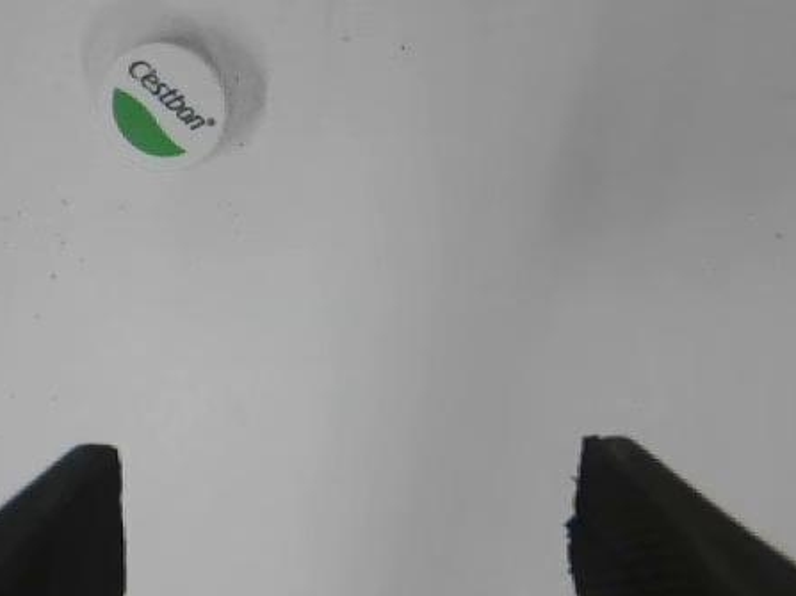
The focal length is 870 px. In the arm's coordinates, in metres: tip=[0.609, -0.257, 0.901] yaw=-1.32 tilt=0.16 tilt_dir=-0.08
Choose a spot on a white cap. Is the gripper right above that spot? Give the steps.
White cap: at (164, 107)
Going straight down, the gripper lands at: (324, 299)
Error right in the picture ≈ -0.038 m
Error up in the picture ≈ 0.051 m
Picture right, in the arm's axes = (cos(yaw), sin(yaw)) = (cos(-1.32), sin(-1.32)) = (0.248, -0.969)
Picture up, in the arm's axes = (-sin(yaw), cos(yaw)) = (0.969, 0.248)
Move = error right * picture right + error up * picture up = -0.038 * (0.248, -0.969) + 0.051 * (0.969, 0.248) = (0.040, 0.049) m
Target = tip + move = (0.609, -0.257) + (0.040, 0.049) = (0.649, -0.208) m
Distance to move = sqrt(0.040^2 + 0.049^2) = 0.063 m
Lined up (within 0.02 m)? 0.063 >= 0.02, so no
